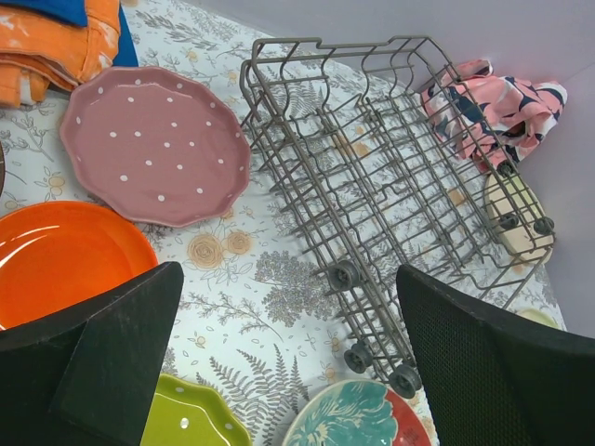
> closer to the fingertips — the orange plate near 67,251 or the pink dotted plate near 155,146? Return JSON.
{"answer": "orange plate"}
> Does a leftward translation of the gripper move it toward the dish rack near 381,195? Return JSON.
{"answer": false}
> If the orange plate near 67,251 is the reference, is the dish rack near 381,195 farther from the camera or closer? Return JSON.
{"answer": "farther"}
